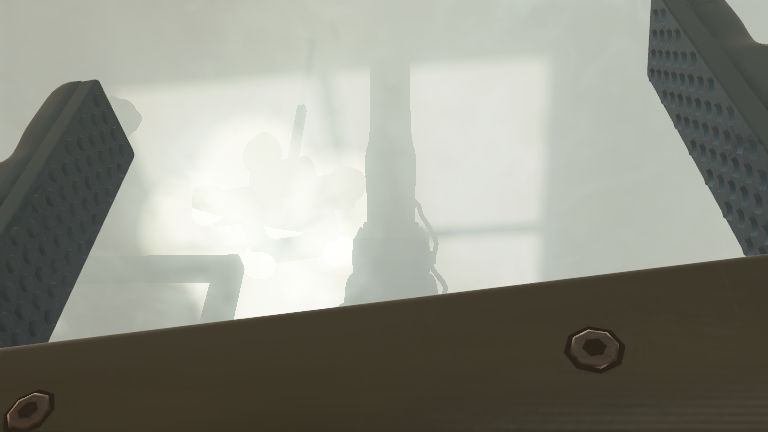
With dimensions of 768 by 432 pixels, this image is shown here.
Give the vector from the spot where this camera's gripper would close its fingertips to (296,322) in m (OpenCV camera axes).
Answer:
(-0.006, 0.039, -0.082)

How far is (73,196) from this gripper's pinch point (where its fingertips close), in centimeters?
6.2

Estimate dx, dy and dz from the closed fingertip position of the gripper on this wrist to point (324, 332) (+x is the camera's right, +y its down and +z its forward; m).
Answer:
(-0.003, 0.040, -0.083)

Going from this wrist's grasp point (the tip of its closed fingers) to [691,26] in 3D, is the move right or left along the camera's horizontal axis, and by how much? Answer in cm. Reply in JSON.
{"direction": "right", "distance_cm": 5.4}

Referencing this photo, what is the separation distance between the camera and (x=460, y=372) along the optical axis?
0.199 ft

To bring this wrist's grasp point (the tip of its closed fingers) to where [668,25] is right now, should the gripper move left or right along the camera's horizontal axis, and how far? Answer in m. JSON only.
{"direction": "right", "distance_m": 0.053}

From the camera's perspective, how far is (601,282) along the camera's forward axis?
0.065 metres

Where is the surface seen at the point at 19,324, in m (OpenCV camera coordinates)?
(-0.057, 0.017, 0.114)

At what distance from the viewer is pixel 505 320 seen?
0.210ft

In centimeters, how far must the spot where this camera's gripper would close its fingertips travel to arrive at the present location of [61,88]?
6.3

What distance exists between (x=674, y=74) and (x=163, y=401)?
0.345ft

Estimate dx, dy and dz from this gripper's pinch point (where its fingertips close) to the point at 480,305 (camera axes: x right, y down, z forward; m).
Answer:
(0.011, 0.037, -0.084)

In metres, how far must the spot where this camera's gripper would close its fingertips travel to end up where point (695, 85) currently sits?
0.063

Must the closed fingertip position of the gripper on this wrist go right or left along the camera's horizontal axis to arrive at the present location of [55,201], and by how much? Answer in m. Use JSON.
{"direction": "left", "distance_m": 0.055}

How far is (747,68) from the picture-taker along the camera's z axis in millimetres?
108

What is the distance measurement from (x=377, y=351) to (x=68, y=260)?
0.086m

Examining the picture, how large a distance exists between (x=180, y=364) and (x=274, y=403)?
11 millimetres
